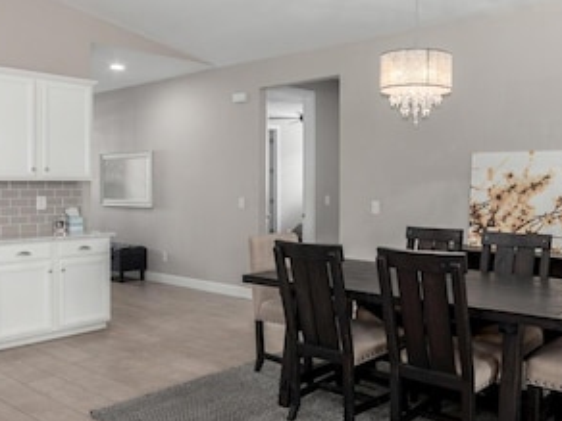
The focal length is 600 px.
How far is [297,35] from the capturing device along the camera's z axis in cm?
576

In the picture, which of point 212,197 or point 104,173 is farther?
point 104,173

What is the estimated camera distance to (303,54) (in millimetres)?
6152

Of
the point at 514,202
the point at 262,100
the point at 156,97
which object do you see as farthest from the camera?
the point at 156,97

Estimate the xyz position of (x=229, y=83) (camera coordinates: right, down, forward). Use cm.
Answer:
(-56, -146, 693)

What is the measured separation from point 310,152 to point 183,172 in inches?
65.3

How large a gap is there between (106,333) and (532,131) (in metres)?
3.93

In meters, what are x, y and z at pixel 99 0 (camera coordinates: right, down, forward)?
(-1.61, -1.89, 5.57)

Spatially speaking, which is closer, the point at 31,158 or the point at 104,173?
the point at 31,158

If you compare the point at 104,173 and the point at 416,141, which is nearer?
the point at 416,141

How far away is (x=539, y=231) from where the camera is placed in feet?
14.2

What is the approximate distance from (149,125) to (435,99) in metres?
5.36

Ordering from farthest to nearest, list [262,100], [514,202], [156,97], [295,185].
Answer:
[295,185]
[156,97]
[262,100]
[514,202]

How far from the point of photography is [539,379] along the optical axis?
2.69 meters

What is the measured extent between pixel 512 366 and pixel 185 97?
5.76 meters

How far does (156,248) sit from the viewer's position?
26.5 ft

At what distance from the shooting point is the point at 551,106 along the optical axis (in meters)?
4.36

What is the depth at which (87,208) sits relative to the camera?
232 inches

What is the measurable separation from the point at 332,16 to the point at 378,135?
3.78 feet

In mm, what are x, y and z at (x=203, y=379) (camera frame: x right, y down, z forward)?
(-498, 1119, 4117)

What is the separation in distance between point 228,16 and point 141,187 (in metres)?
3.29

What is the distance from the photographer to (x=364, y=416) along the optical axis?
3437 mm

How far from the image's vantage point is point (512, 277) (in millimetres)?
3473
